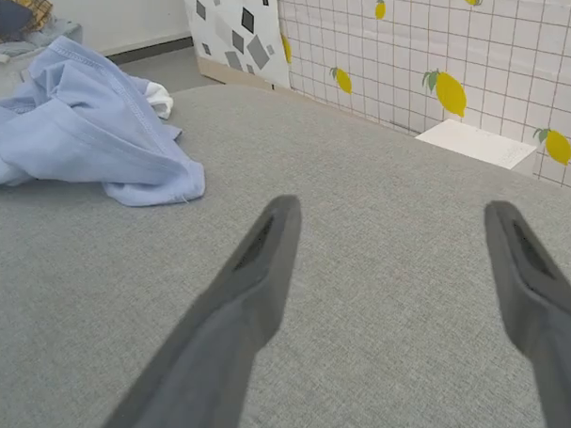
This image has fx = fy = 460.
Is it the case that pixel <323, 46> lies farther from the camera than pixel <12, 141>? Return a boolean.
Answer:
True
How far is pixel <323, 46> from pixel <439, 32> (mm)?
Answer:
355 mm.
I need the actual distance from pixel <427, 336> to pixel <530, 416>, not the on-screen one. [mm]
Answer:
62 mm.
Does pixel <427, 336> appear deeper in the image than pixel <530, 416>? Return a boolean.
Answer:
True
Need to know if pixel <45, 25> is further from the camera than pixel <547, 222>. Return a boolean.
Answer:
True
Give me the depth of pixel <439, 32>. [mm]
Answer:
839 mm.
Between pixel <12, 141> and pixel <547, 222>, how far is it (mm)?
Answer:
399 mm.
